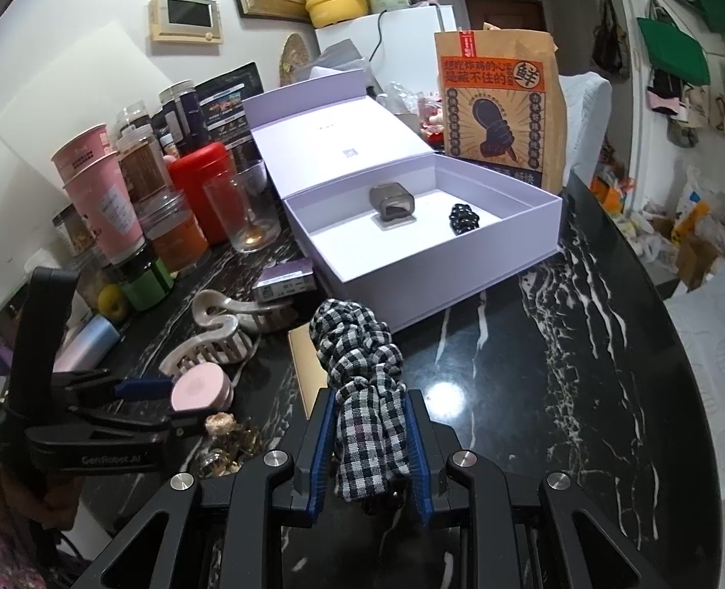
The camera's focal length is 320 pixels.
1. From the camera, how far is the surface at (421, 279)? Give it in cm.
roughly 22.1 centimeters
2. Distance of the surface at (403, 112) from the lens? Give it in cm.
roughly 55.1 centimeters
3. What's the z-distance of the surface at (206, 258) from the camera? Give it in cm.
roughly 42.5 centimeters
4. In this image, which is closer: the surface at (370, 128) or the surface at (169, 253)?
the surface at (169, 253)
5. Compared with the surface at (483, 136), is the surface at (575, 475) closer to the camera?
yes
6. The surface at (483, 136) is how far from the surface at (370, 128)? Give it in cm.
roughly 17.5 centimeters
